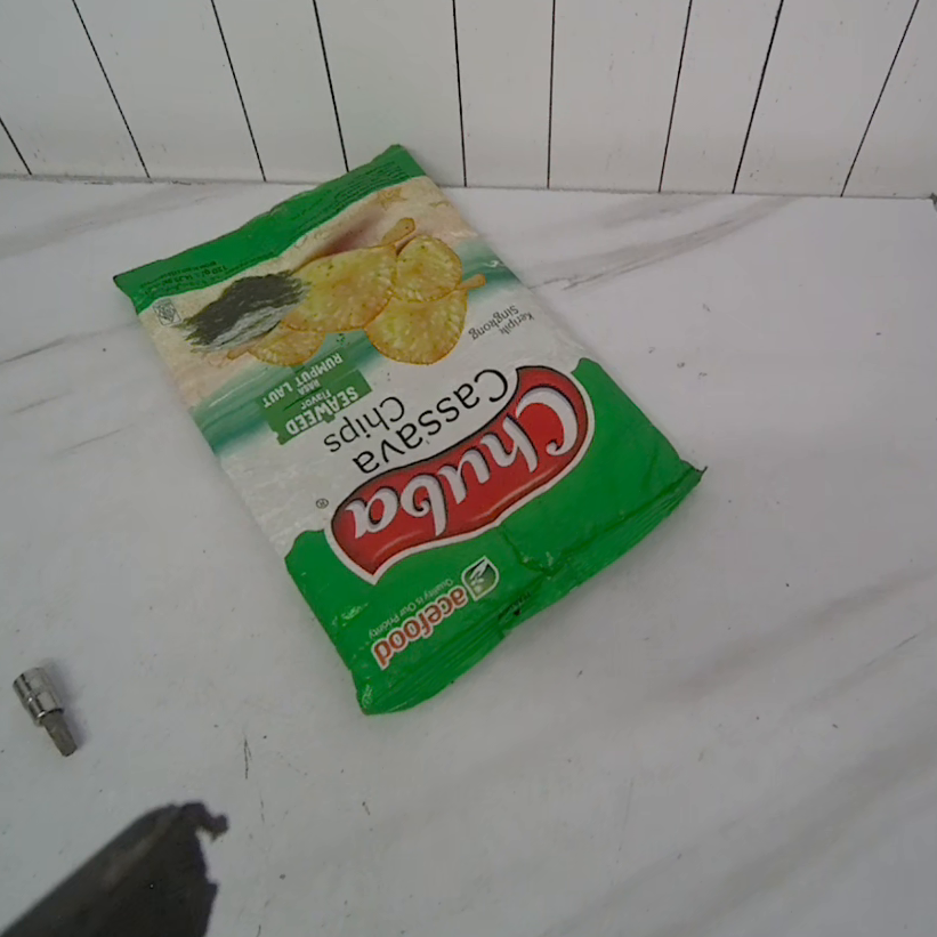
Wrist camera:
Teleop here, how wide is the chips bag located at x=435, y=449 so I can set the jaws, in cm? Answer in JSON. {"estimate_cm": 17.1}
